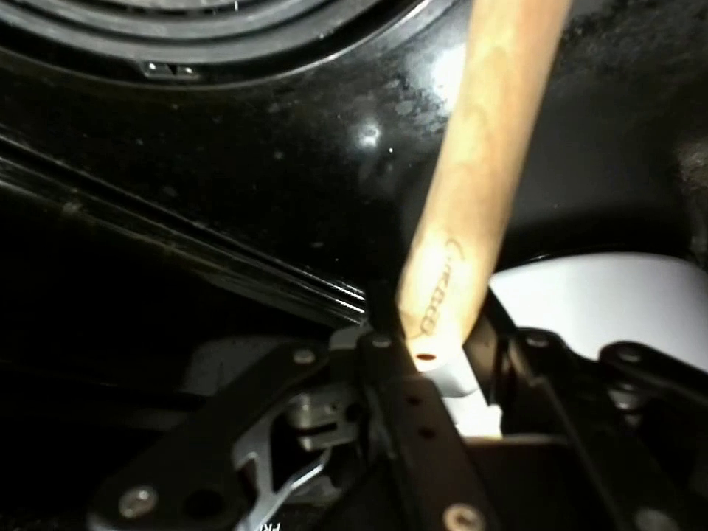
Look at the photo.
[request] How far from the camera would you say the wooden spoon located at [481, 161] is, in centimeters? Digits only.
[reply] 13.7
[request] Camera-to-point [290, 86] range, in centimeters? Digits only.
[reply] 21.6
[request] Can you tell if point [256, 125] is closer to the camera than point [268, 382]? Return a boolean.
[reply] False
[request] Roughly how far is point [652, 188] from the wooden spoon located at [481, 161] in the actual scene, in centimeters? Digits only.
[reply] 23.0
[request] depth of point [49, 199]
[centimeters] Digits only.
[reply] 25.6
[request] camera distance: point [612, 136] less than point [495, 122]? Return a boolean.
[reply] False
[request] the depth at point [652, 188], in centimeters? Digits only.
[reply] 31.9
